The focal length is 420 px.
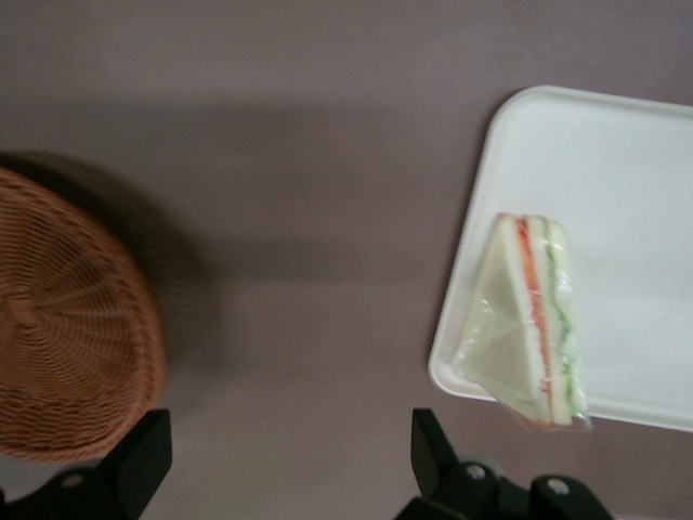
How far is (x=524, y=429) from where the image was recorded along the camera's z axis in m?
0.41

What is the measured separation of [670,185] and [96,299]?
472 millimetres

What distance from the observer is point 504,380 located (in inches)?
11.90

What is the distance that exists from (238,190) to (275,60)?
0.10 metres

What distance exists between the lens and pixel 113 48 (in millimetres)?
301

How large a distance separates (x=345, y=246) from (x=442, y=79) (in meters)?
0.14

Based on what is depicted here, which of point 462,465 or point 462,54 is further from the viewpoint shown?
point 462,54

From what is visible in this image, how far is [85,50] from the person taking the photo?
30.3 centimetres

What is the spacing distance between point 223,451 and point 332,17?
429 millimetres

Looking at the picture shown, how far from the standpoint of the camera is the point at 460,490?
97mm

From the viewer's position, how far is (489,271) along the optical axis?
340 millimetres

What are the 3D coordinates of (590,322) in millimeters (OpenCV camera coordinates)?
(208, 49, 360)

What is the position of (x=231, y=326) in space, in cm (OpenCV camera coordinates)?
(-11.0, 5.7, 39.0)

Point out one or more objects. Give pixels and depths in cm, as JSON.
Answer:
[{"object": "sandwich", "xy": [531, 326], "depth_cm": 28.8}, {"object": "reddish-brown basket", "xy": [65, 335], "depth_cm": 38.6}, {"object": "cream tray", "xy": [616, 172], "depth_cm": 30.8}]

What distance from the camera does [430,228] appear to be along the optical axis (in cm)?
33.8

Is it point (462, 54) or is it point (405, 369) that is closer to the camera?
point (462, 54)

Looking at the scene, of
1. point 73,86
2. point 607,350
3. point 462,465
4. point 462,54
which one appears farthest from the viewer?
point 607,350

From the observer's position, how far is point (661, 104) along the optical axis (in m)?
0.29
